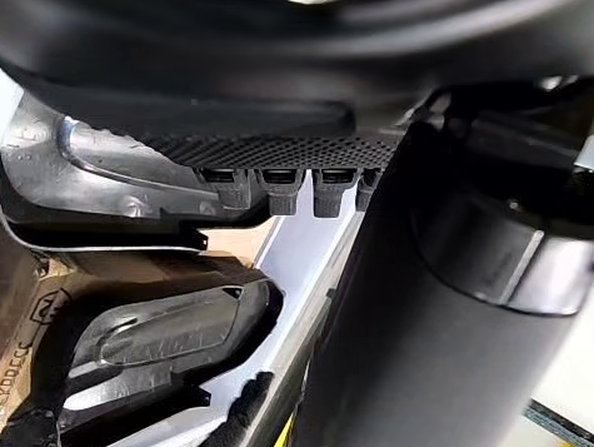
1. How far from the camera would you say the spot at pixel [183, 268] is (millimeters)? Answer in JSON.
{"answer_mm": 370}
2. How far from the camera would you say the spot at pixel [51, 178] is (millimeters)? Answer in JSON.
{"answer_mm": 251}
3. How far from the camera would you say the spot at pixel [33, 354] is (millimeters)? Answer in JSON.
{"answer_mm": 260}
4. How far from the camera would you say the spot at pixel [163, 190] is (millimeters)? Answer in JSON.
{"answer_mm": 307}
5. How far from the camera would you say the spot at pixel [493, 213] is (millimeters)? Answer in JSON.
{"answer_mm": 47}
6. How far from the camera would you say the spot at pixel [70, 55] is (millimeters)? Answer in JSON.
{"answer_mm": 49}
